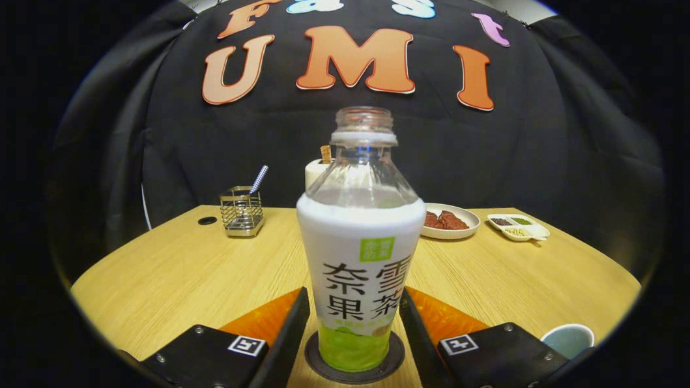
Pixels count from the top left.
What's the camera's distance to point (424, 239)?
Answer: approx. 14.5 inches
What's the camera's distance to point (503, 153)?
Answer: approx. 23.5 inches
What's the camera's distance to point (379, 206)?
Answer: approx. 3.0 inches
What's the camera's distance to point (330, 238)?
Answer: approx. 3.1 inches
